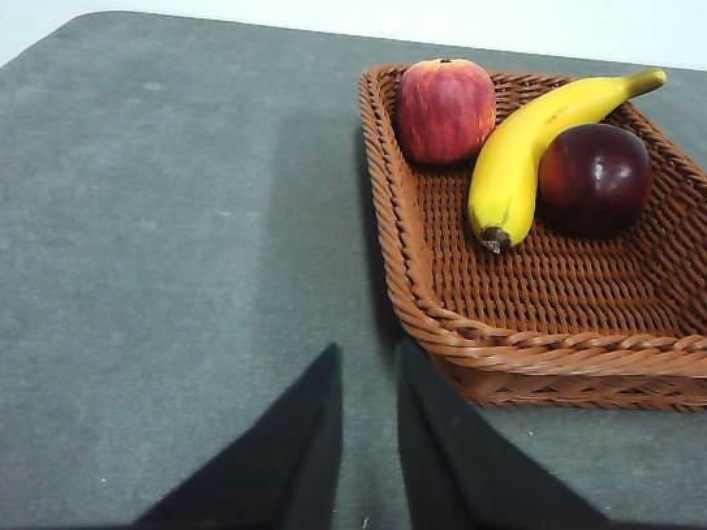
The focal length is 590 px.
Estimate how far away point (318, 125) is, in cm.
48.1
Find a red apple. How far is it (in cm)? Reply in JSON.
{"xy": [445, 110], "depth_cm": 37.8}
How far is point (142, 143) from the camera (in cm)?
42.1
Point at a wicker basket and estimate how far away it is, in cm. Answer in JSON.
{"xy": [569, 353], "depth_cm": 20.7}
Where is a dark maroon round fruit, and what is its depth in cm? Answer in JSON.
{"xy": [595, 176], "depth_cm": 33.4}
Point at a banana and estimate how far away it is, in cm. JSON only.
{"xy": [530, 147], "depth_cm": 36.8}
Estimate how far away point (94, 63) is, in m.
0.54
